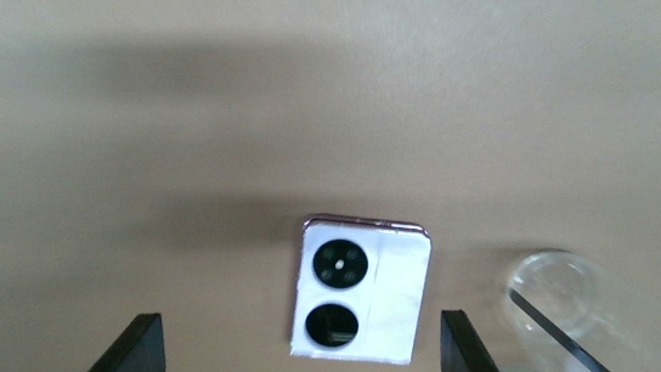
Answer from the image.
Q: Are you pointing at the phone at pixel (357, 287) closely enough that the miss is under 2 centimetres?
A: no
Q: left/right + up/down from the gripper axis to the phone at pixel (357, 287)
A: Move 2.6 centimetres to the right and 3.4 centimetres down.
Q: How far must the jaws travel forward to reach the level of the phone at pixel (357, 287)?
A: Roughly 10.7 centimetres ahead of the tips.
